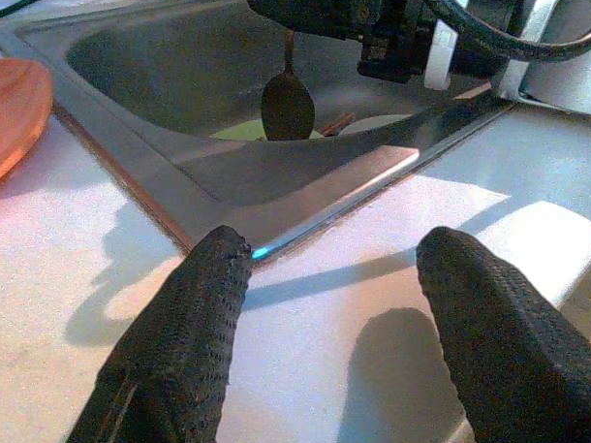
Out of the point at column 451, row 335 and the point at column 490, row 74, closest to the camera is the point at column 451, row 335.
The point at column 259, row 205 lies at roughly 14.0 centimetres from the camera.
Straight-line distance, the point at column 490, row 74 to the point at column 443, row 185: 6.8 centimetres.
Between the point at column 443, row 185 and the point at column 87, row 310, the nearer to the camera turns out to be the point at column 87, row 310.
The camera sees the point at column 36, row 343 at a depth of 11.0 centimetres.
The z-distance from the camera to the point at column 80, row 254 is 13.5 centimetres.
A string stretched from the point at column 451, row 335 to the point at column 87, row 310 would measure 10.1 centimetres.
